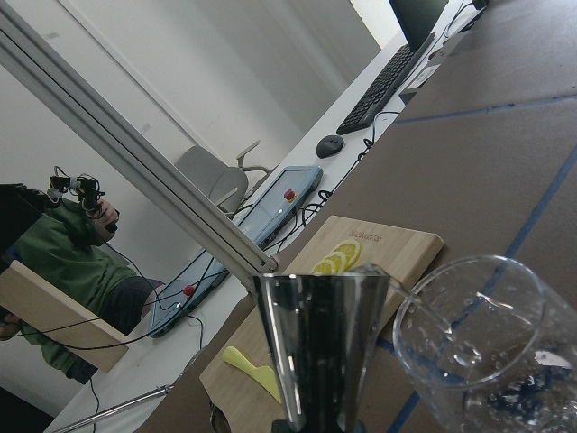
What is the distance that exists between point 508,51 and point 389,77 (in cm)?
61.6

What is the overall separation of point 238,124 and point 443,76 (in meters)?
2.028

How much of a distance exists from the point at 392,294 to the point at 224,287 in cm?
66.7

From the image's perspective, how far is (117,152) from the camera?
595 millimetres

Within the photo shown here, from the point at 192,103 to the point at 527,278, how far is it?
102.97 inches

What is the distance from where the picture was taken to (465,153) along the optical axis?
0.594 m

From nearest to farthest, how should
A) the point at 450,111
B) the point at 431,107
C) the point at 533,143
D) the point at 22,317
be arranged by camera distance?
the point at 533,143
the point at 450,111
the point at 431,107
the point at 22,317

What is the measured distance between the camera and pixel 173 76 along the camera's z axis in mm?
2514

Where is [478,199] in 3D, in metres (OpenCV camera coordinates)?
(0.230, -0.023, 0.509)

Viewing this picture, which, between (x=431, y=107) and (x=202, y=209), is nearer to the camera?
(x=202, y=209)

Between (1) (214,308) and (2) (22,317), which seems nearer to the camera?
(1) (214,308)

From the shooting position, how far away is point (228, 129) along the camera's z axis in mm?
2699

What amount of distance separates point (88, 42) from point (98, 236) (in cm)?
132.3

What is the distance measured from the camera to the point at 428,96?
80.5 centimetres

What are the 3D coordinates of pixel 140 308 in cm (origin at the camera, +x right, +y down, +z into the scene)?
(-51.3, 30.7, 144.6)

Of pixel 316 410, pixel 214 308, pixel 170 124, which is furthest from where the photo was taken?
pixel 170 124

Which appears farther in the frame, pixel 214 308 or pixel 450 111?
pixel 214 308

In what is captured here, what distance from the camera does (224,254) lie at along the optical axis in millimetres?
681

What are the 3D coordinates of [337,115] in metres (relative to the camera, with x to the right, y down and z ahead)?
(0.167, -0.354, 1.440)

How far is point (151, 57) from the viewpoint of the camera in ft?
8.025

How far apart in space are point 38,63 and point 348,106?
1051 millimetres

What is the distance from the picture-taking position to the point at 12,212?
107.4cm

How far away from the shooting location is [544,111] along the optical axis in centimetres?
54.1
